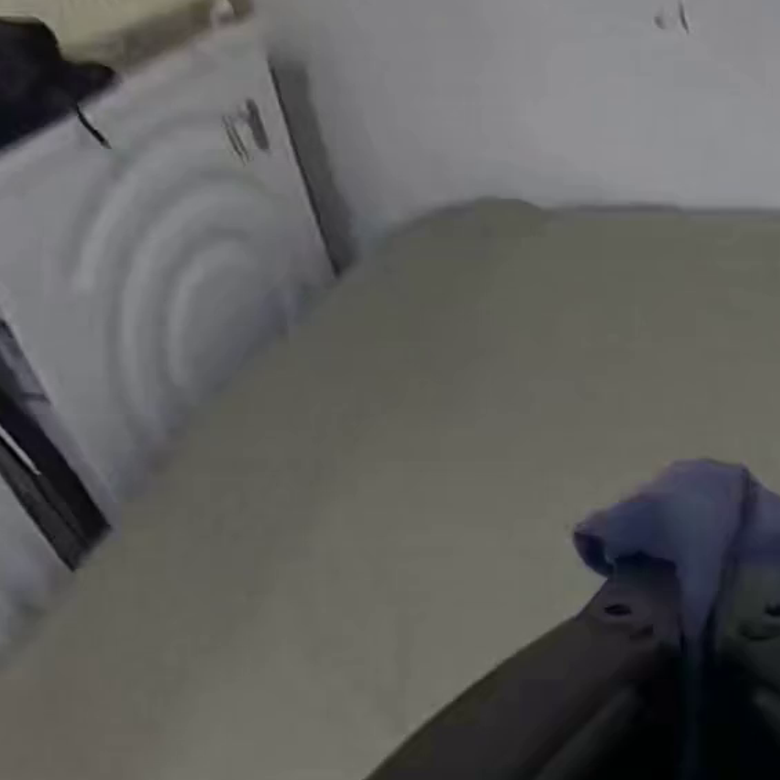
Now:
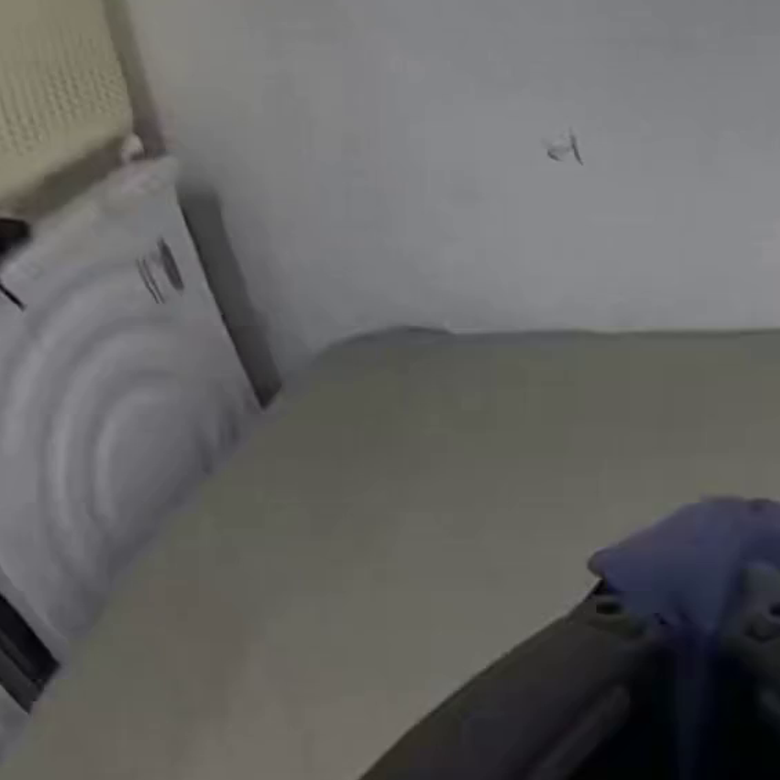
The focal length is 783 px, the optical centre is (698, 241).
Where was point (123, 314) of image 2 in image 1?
[207, 167]
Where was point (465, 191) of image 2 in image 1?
[566, 58]
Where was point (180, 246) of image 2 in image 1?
[267, 106]
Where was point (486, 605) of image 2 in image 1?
[587, 450]
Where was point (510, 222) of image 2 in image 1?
[609, 91]
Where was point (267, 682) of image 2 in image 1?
[346, 527]
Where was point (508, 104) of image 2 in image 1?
out of view
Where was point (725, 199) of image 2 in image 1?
out of view
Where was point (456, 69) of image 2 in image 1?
out of view
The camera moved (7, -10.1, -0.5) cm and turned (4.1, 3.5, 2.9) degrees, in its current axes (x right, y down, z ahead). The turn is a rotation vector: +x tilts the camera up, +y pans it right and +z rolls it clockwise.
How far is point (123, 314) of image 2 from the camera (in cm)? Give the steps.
Match in image 1: (207, 167)
Lens distortion: too large to triangulate
Depth by eye: about 88.5 cm
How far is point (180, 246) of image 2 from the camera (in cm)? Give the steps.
Match in image 1: (267, 106)
Lens distortion: too large to triangulate
Depth by eye: about 101.6 cm
